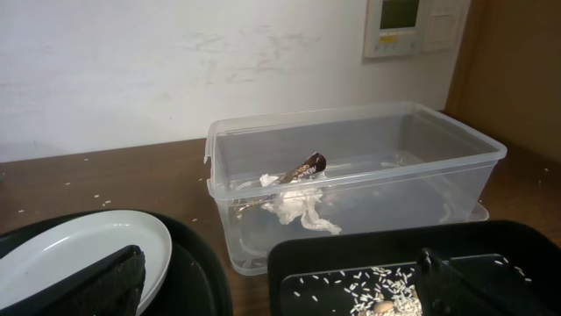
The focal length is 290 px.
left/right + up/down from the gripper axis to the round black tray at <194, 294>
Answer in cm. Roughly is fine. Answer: Move the gripper 8 centimetres to the left and 17 centimetres down.
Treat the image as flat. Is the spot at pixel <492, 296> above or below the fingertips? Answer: The spot at pixel <492, 296> appears below the fingertips in the image.
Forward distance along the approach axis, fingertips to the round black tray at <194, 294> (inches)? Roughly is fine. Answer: About 5 inches, forward only.
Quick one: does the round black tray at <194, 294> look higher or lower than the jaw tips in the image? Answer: The round black tray at <194, 294> is lower in the image.
